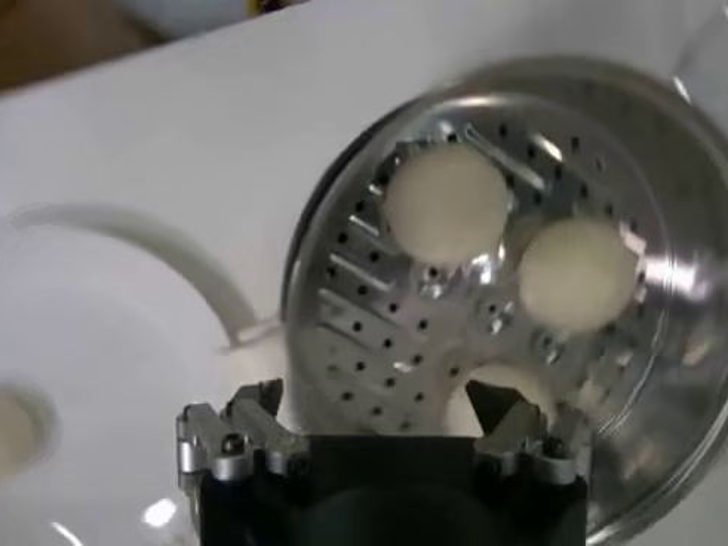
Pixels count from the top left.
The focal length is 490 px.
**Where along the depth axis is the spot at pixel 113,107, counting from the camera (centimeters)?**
40.9

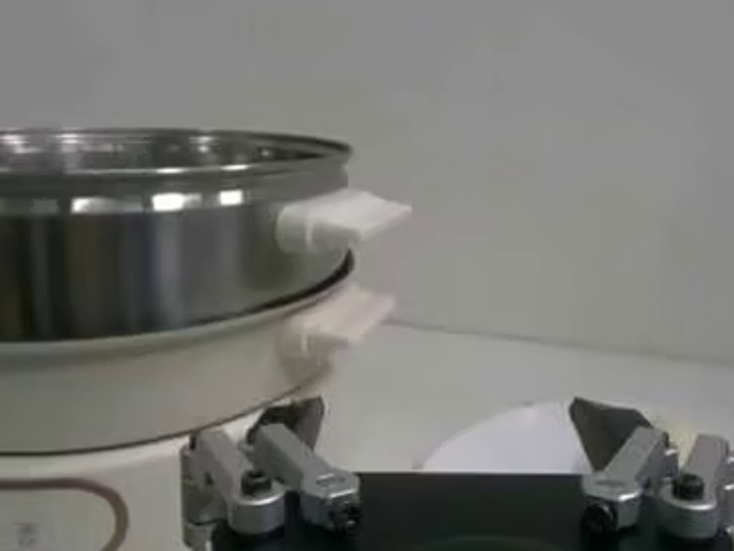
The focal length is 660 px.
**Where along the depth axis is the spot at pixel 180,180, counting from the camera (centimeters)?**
28.8

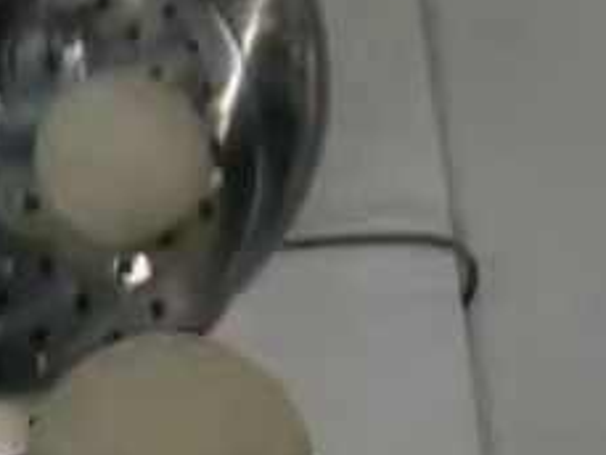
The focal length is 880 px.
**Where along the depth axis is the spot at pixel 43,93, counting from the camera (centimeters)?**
39.6

